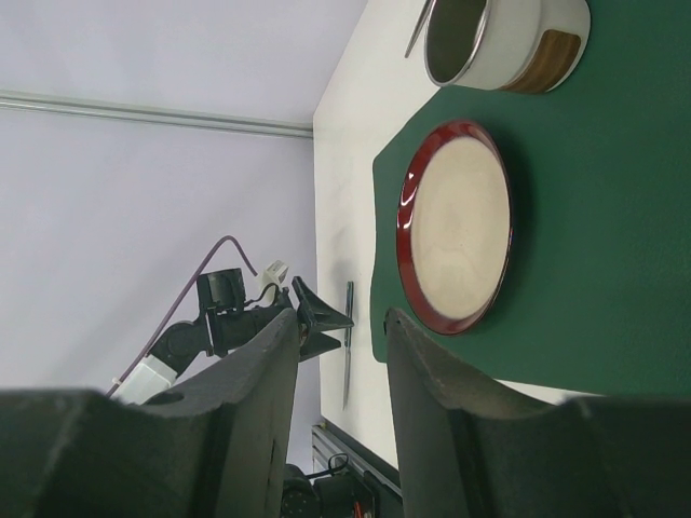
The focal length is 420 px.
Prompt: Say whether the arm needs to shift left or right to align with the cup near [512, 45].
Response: right

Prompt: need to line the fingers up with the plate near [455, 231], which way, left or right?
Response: right

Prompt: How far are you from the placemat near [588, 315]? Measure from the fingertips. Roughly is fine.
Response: 20 cm

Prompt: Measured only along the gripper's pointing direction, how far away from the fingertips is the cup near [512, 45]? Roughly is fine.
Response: 18 cm

